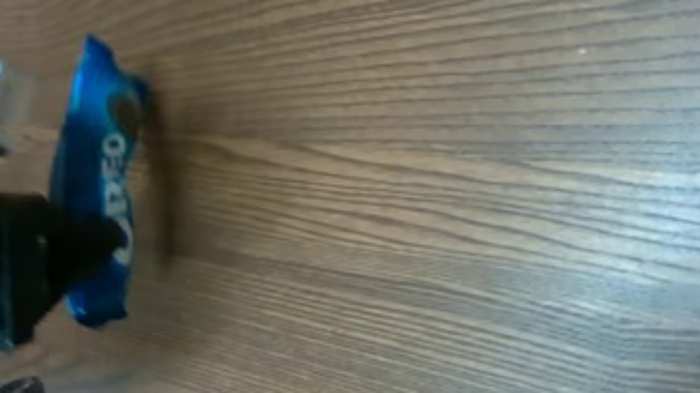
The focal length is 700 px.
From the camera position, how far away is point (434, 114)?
39.0cm

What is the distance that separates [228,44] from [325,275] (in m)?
0.172

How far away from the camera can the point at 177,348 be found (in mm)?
466

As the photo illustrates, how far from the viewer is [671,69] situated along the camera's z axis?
13.01 inches

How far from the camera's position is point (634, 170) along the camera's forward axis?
0.335 meters

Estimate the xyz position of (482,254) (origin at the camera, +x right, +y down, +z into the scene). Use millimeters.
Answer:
(71, 31, 370)

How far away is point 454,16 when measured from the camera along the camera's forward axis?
1.278ft

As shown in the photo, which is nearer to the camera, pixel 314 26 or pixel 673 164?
pixel 673 164

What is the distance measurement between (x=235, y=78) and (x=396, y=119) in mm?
124

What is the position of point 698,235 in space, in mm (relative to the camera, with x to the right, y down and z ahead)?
(164, 18, 319)

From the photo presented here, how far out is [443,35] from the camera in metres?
0.392

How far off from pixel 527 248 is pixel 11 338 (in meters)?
0.246

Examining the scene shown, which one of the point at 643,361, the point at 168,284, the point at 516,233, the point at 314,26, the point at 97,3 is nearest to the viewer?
the point at 643,361

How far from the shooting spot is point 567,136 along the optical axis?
13.90 inches

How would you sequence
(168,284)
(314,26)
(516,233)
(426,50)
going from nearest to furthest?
1. (516,233)
2. (426,50)
3. (314,26)
4. (168,284)

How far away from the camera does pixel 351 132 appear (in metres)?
0.416

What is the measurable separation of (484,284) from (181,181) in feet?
0.730

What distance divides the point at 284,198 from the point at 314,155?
33 mm

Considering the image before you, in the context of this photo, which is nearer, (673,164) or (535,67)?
(673,164)

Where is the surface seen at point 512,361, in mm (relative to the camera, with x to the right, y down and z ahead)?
(83, 84, 357)

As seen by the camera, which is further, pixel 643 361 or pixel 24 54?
pixel 24 54

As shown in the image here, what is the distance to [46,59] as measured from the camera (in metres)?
0.560

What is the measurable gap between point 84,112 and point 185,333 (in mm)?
154
